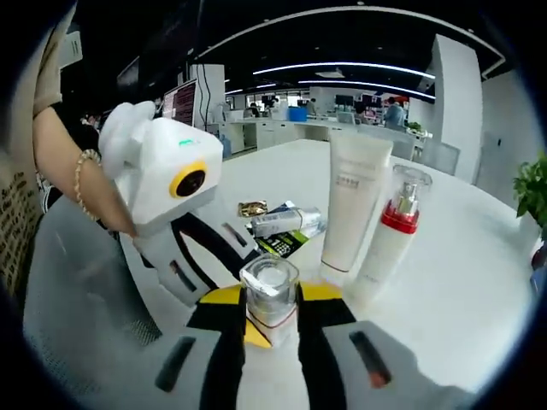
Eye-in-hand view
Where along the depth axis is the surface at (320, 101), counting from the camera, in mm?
4751 millimetres
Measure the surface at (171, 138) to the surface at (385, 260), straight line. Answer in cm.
19.4 centimetres
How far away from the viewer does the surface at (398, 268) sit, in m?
0.216 metres
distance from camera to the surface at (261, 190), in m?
0.473 metres
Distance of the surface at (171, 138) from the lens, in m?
0.082 metres
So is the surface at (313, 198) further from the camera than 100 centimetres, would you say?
No
